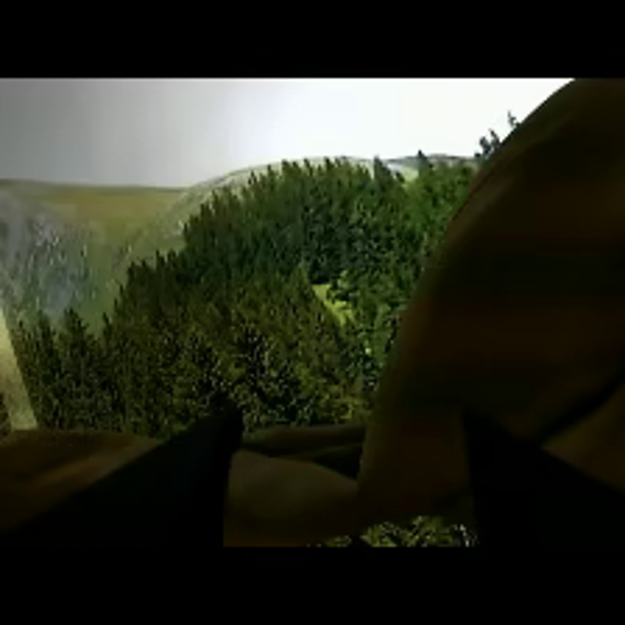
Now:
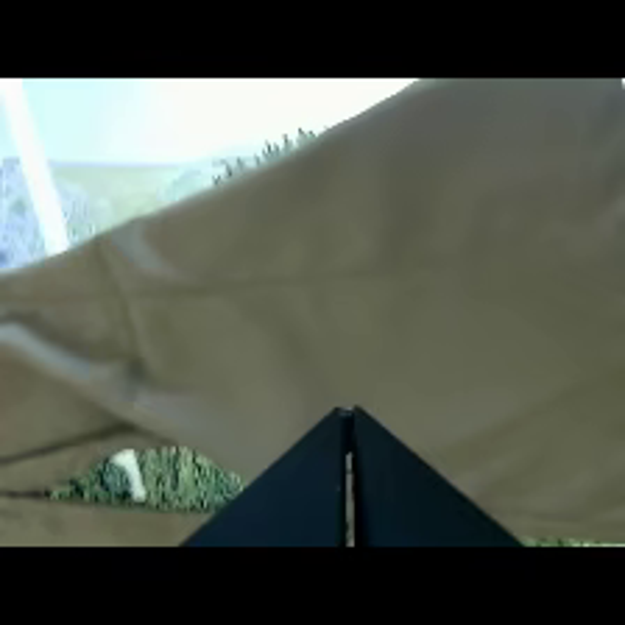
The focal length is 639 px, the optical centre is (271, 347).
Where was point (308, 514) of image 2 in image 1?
on the gripper
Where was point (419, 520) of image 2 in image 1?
on the gripper
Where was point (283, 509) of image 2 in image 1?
on the gripper
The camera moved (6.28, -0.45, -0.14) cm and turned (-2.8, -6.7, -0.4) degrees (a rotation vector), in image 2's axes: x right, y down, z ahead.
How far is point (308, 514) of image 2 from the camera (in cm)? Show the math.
In image 1: it moves with the camera, so can't triangulate
Depth ≈ 10.8 cm
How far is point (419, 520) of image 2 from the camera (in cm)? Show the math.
In image 1: it moves with the camera, so can't triangulate
Depth ≈ 10.6 cm
